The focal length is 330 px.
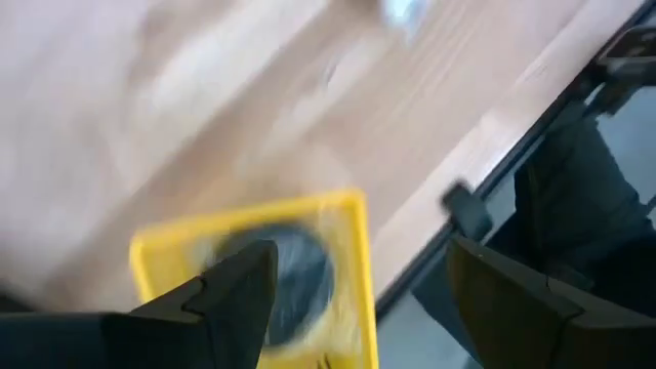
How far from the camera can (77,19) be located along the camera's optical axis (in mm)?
169

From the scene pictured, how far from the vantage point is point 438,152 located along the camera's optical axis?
0.884ft

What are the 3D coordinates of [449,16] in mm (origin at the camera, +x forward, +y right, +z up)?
(244, 88, 127)

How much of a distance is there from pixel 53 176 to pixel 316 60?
0.546 feet

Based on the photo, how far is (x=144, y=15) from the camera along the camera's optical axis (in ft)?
0.58

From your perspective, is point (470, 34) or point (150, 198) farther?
point (470, 34)

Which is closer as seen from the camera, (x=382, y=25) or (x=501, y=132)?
(x=382, y=25)

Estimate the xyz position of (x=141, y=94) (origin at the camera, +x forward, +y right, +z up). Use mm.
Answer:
(187, -107, 53)

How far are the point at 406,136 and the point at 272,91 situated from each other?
0.11 m

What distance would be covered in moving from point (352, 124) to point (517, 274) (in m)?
0.18

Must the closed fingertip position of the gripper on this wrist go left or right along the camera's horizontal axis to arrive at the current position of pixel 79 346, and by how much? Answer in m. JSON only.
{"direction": "left", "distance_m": 0.038}

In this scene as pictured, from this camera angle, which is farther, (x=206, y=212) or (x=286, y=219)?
(x=206, y=212)

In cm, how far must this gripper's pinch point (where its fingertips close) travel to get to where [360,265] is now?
9.3

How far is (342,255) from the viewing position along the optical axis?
7.98 inches

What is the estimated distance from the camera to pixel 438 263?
0.30m

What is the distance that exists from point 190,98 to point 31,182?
0.10 metres

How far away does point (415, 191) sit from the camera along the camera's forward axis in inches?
10.64

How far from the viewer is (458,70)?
0.26m

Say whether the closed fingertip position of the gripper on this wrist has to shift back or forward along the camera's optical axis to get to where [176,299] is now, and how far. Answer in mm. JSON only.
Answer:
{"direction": "back", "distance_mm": 46}

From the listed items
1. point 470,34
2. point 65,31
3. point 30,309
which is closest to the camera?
point 65,31

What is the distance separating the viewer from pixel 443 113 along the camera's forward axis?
262 millimetres

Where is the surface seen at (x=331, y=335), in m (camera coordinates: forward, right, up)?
(0.222, 0.001, -0.099)

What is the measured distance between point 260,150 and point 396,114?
0.339 ft

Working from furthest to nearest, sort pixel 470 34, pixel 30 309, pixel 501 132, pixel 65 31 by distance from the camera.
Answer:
pixel 501 132 → pixel 470 34 → pixel 30 309 → pixel 65 31

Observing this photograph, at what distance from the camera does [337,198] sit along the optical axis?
0.19 metres

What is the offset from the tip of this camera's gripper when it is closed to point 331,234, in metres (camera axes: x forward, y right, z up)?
(0.089, -0.010, -0.009)

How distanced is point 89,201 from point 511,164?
1.065 feet
